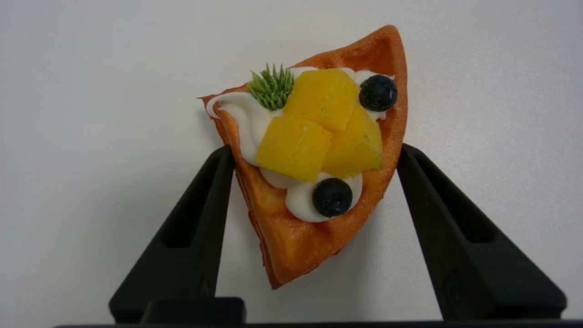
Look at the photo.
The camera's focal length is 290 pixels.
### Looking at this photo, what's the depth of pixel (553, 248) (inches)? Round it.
About 6 inches.

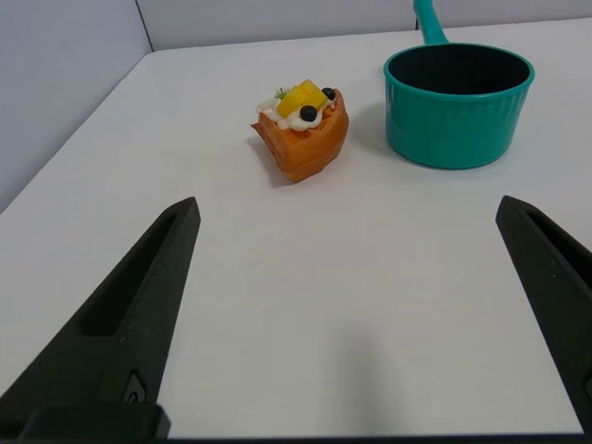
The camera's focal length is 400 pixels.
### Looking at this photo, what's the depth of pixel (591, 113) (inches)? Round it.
About 14 inches.

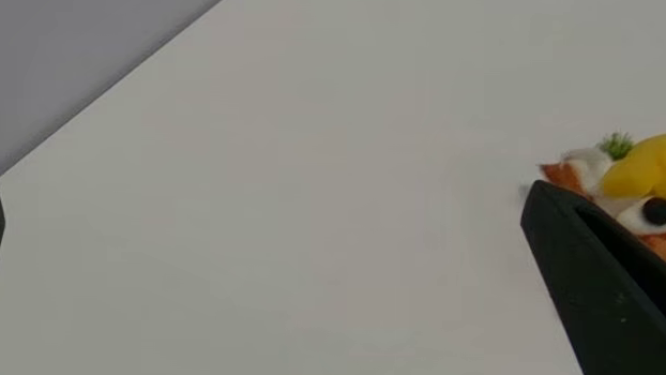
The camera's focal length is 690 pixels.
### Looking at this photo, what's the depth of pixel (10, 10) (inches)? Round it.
About 18 inches.

